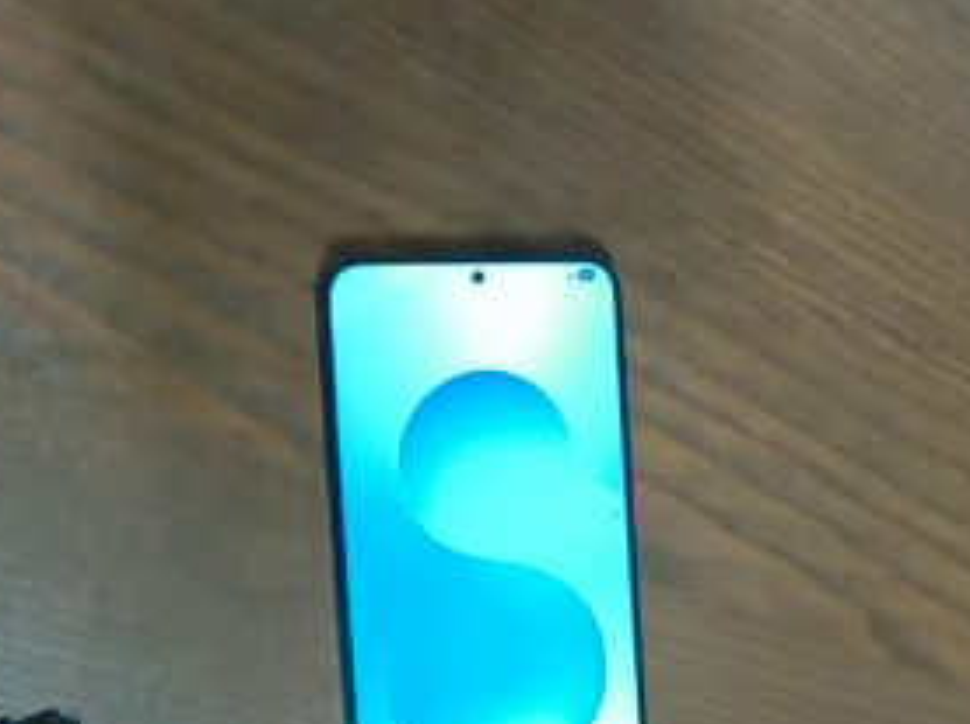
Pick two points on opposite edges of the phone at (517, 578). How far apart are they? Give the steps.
True span ≈ 7.3 cm
Edges: (341, 589), (635, 572)
Span in the image = √((635 - 341)² + (589 - 572)²) = 294 px
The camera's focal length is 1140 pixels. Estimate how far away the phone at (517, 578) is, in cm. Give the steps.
Depth = focal length · true span / span in the image = 1140 · 7.3 / 294 = 28.3 cm
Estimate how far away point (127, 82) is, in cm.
24.8
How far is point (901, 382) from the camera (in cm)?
34.0
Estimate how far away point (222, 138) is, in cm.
25.7
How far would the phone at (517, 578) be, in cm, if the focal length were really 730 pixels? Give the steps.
Depth = focal length · true span / span in the image = 730 · 7.3 / 294 = 18.1 cm
